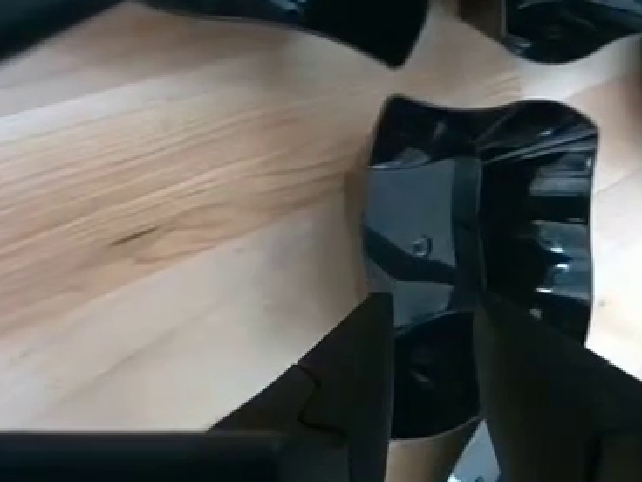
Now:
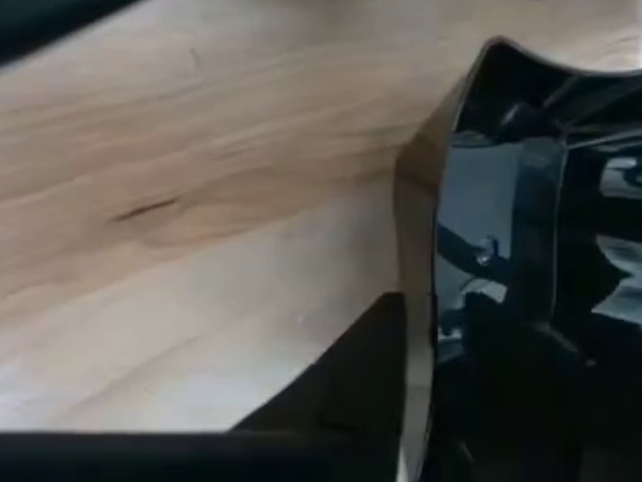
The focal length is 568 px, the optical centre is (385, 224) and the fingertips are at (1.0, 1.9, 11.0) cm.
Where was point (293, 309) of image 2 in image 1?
[253, 304]
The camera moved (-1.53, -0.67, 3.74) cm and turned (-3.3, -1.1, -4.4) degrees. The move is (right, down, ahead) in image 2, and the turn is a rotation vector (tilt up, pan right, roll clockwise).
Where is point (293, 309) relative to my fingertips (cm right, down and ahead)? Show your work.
In image 1: (253, 304)
Lens distortion: small
Without the rotation = (253, 304) rotated by (3.3, 1.1, 4.4) degrees = (261, 261)
Parallax in y = 261 - 309 = -48 px
Pixels from centre = 261 - 224 = 37 px
Depth = (focal length × move down - pixels from centre × move ahead) / parallax = (568 × (-0.67) - 37 × 3.74) / (-48) = (-380.56 - 138.38) / (-48) = -518.94 / (-48) = 10.8 cm
Right of the camera = (x - centre x) × depth / focal length = (293 - 385) × 10.8 / 568 = -1.7 cm
Down from the camera = (y - centre y) × depth / focal length = (309 - 224) × 10.8 / 568 = 1.6 cm
Offset = (right, down, depth) - fingertips = (-1.7, 1.6, 10.8) - (1.0, 1.9, 11.0) = (-2.7, -0.3, -0.2) cm
Between the fingers? maybe
